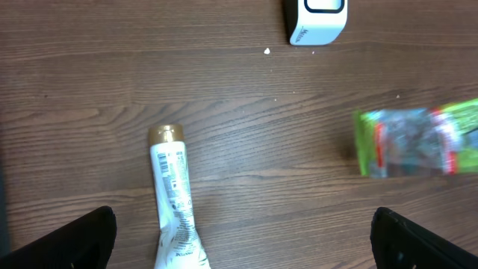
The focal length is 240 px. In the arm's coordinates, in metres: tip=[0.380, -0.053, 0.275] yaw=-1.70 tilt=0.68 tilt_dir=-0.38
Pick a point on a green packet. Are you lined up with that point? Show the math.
Green packet: pixel (419, 141)
Spot straight below the gripper: (201, 192)
Error right in the picture ≈ 0.254 m
Error up in the picture ≈ 0.067 m
Picture right, in the arm's axes = (cos(yaw), sin(yaw)) = (cos(-1.70), sin(-1.70)) = (-0.129, -0.992)
Picture up, in the arm's axes = (-sin(yaw), cos(yaw)) = (0.992, -0.129)
Move = error right · picture right + error up · picture up = 0.254 · (-0.129, -0.992) + 0.067 · (0.992, -0.129) = (0.034, -0.261) m
Goal = tip + move = (0.380, -0.053) + (0.034, -0.261) = (0.414, -0.314) m
Length of the move = √(0.034² + (-0.261)²) = 0.263 m
Lined up (within 0.02 m)? 0.263 ≥ 0.02, so no
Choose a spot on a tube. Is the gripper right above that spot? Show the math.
Tube: pixel (181, 253)
Spot straight below the gripper: (201, 192)
Error right in the picture ≈ -0.024 m
Error up in the picture ≈ -0.074 m
Picture right, in the arm's axes = (cos(yaw), sin(yaw)) = (cos(-1.70), sin(-1.70)) = (-0.129, -0.992)
Picture up, in the arm's axes = (-sin(yaw), cos(yaw)) = (0.992, -0.129)
Move = error right · picture right + error up · picture up = -0.024 · (-0.129, -0.992) + (-0.074) · (0.992, -0.129) = (-0.070, 0.033) m
Goal = tip + move = (0.380, -0.053) + (-0.070, 0.033) = (0.310, -0.020) m
Length of the move = √((-0.070)² + 0.033²) = 0.077 m
Lined up (within 0.02 m)? 0.077 ≥ 0.02, so no
